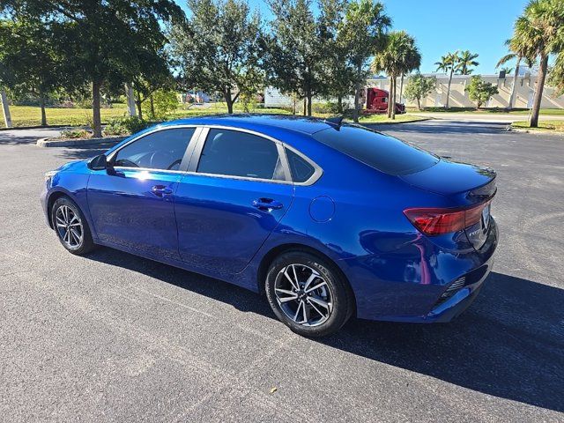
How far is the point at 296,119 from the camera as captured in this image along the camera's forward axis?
3.74m

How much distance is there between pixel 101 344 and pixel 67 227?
2136 millimetres

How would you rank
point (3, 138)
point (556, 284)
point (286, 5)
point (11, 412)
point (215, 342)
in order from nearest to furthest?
point (11, 412), point (215, 342), point (556, 284), point (3, 138), point (286, 5)

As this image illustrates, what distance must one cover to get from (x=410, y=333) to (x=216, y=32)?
25735 millimetres

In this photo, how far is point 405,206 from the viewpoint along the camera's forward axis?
2.57m

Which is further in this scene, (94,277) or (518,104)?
(518,104)

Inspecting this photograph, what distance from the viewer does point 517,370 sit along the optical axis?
266 centimetres

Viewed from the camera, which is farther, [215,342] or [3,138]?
[3,138]

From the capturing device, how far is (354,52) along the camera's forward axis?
27156 millimetres

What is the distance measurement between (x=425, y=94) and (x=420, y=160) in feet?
228

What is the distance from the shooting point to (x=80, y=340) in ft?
9.69

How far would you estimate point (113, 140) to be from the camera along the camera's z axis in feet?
54.1

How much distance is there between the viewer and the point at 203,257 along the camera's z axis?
347 cm

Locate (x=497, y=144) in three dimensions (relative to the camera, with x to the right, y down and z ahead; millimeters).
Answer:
(8877, -2741, 16219)

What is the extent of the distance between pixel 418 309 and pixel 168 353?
1773mm

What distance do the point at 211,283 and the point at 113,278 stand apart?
0.99 m

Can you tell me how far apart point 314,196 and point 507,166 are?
9.83 meters

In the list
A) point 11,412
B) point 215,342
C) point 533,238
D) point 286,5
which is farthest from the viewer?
point 286,5

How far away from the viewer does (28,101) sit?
44094 millimetres

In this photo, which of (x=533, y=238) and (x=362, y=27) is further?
(x=362, y=27)

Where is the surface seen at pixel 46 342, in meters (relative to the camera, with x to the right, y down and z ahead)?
(-1.75, 0.97, 2.93)

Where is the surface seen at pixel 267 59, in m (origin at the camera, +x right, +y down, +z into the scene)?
(-0.99, -10.36, 26.83)

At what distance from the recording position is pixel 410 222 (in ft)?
8.31
